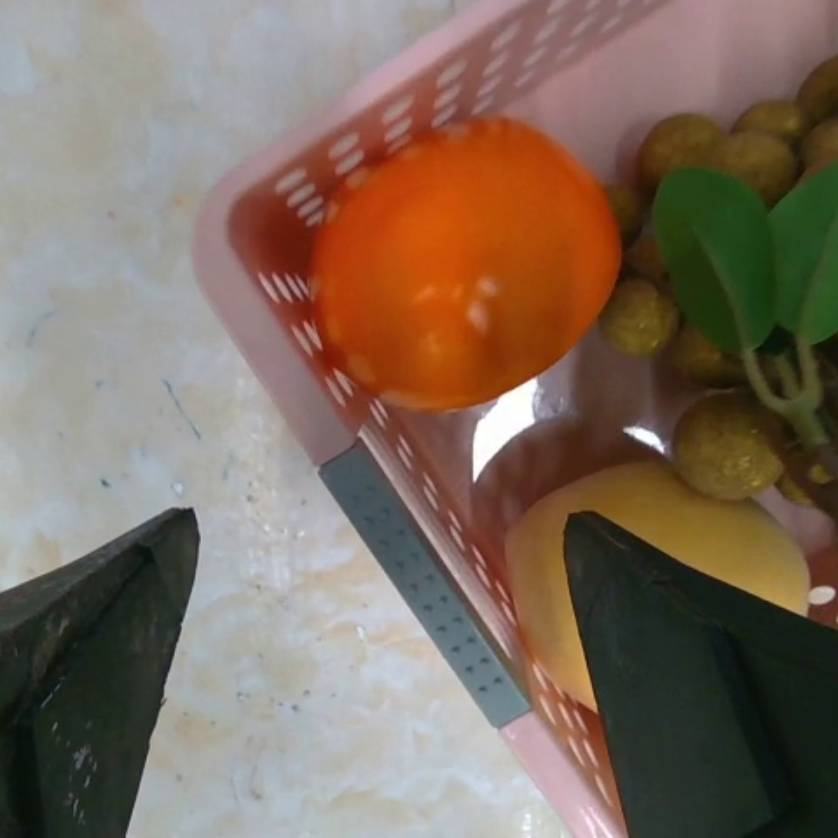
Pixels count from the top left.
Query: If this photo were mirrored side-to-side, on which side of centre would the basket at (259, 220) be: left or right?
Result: Right.
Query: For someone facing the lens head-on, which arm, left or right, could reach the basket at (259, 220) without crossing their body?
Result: Right.
